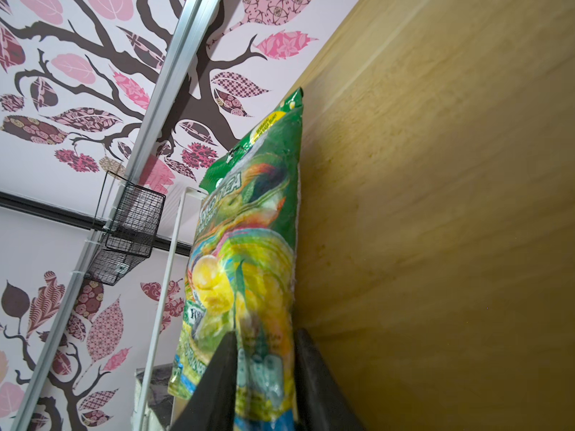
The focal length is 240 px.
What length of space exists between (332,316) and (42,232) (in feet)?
3.031

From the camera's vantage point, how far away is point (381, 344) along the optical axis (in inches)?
3.17

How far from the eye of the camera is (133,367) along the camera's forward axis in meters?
0.712

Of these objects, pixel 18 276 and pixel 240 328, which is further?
pixel 18 276

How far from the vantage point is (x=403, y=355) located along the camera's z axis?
7.5 centimetres

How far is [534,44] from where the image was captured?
0.072m

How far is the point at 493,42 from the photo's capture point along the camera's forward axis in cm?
8.1

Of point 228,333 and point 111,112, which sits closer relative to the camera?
point 228,333

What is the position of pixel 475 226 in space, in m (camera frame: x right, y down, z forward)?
(0.050, 0.003, 0.071)

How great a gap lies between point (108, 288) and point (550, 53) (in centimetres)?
95.0

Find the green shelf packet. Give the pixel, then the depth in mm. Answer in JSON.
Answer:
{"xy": [249, 242], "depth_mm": 98}

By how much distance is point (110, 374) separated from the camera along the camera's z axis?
67.0 cm

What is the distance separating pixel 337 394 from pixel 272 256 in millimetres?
44

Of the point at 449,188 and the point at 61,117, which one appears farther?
the point at 61,117

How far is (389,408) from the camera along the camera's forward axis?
0.074 meters

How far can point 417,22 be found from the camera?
0.108 meters

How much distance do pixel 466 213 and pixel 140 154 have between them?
0.511m

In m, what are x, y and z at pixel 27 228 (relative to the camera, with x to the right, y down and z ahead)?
(-0.752, 0.036, 0.629)
